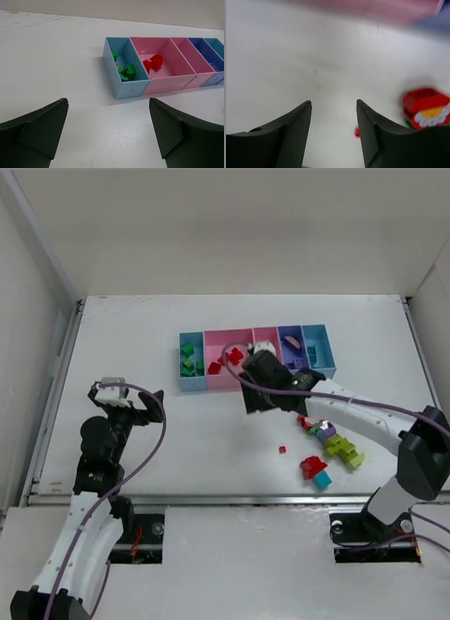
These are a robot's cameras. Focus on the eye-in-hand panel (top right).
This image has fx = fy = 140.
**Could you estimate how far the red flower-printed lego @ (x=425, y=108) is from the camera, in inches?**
Close to 8.9 inches.

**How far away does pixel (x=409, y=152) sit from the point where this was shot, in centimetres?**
4.3 centimetres, roughly.

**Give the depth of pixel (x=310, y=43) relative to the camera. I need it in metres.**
0.250 metres, roughly.

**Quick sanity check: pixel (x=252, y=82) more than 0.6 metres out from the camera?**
no

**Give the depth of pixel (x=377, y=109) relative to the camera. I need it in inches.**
Depth: 10.6 inches.

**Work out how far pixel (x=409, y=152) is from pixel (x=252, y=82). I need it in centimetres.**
Best guess: 29.9 centimetres.

